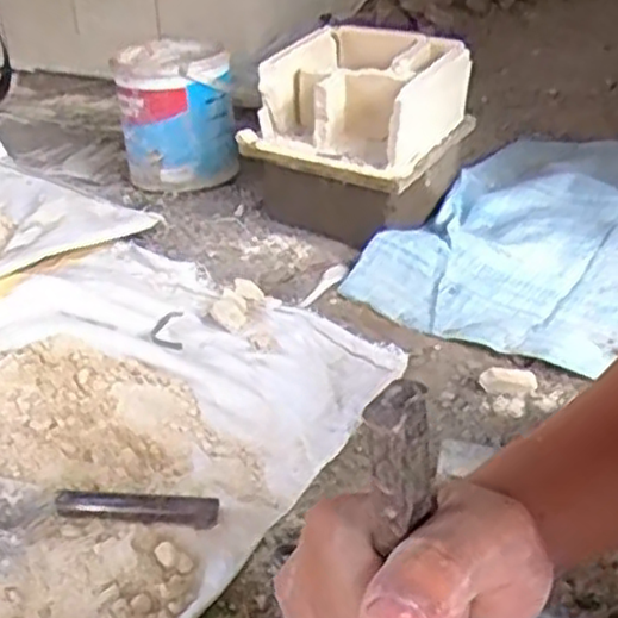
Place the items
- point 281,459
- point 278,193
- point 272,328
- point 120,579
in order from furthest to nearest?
point 278,193 → point 272,328 → point 281,459 → point 120,579

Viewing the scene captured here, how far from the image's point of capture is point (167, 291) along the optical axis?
103.8cm

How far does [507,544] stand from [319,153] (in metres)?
0.931

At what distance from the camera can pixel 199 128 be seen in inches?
51.42

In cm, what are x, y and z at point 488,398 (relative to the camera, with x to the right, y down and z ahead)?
(18.7, 9.3, 87.6)

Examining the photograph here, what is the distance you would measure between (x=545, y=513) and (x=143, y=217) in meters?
0.982

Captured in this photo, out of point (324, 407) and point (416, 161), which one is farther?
point (416, 161)

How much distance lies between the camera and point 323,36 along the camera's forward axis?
1220 millimetres

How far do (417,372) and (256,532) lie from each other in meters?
0.307

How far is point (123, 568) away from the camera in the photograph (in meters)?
0.659

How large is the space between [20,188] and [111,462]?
2.242ft

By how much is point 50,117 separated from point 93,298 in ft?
2.888

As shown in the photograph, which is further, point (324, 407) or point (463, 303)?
point (463, 303)

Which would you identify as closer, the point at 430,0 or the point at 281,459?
the point at 281,459

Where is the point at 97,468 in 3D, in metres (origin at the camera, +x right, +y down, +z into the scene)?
(-0.196, 0.147, 0.759)

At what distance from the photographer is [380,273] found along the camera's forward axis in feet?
3.458

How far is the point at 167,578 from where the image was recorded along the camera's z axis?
0.659 m

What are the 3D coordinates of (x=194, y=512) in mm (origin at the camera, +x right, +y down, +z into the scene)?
(-97, 173, 698)

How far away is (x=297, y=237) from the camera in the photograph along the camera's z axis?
118.4 cm

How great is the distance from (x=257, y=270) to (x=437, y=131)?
11.88 inches

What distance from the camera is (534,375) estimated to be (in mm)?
900

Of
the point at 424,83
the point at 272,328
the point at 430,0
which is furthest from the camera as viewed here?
the point at 430,0

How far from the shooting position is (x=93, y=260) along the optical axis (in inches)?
42.96
